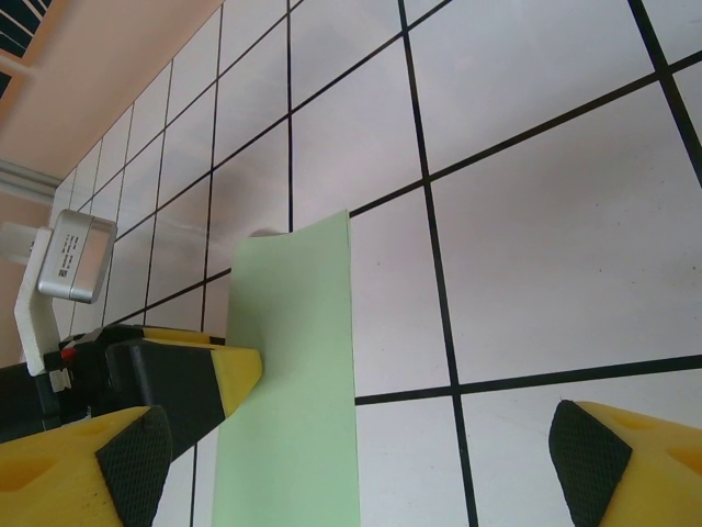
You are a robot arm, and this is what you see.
### From where the camera is, is pixel <149, 419> the more distant one compared to pixel <497, 231>? True or false?
false

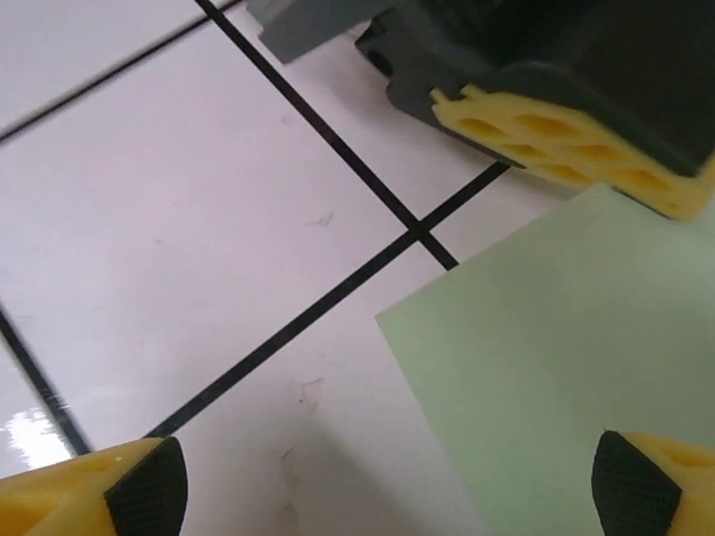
### From where the camera is, is pixel <658, 528> the more distant one compared to pixel <583, 337>? True or false?
false

